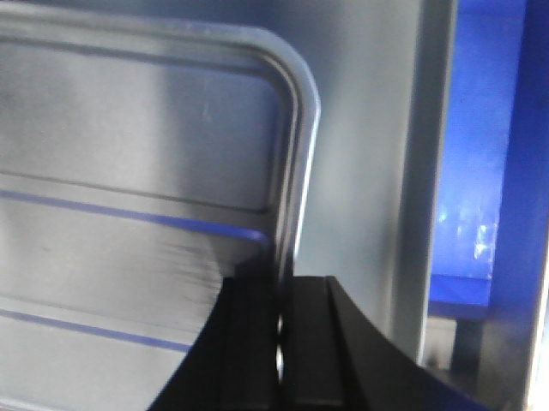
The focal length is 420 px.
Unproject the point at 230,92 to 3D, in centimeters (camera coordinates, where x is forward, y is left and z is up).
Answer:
(11.4, 1.1, 2.6)

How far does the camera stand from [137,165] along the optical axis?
126 millimetres

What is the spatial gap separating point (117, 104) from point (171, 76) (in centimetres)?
1.9

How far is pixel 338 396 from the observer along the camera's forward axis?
0.071 metres

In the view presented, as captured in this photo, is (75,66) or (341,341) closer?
(341,341)

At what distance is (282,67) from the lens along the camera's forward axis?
0.348 feet

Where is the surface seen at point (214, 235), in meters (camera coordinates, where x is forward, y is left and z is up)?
(0.126, 0.018, -0.014)

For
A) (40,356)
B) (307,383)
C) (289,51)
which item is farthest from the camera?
(40,356)

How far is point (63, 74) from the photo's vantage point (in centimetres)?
12.0

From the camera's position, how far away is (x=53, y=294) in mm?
142

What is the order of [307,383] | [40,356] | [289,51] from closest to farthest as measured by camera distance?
[307,383], [289,51], [40,356]

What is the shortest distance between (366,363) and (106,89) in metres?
0.099

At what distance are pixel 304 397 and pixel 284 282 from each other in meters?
0.040

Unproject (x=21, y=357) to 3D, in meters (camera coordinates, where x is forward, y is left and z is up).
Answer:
(0.150, 0.089, -0.060)

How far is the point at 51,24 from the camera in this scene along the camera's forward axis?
11.4 cm

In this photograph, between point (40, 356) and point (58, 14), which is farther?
point (40, 356)

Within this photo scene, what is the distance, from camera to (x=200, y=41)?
0.109 m

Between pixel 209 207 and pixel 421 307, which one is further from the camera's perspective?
pixel 421 307

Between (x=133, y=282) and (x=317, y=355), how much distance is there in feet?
0.258

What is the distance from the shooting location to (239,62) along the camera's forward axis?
0.110 metres

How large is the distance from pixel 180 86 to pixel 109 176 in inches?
1.43

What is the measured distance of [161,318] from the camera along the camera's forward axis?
0.139 m

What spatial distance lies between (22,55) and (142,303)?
0.083 m
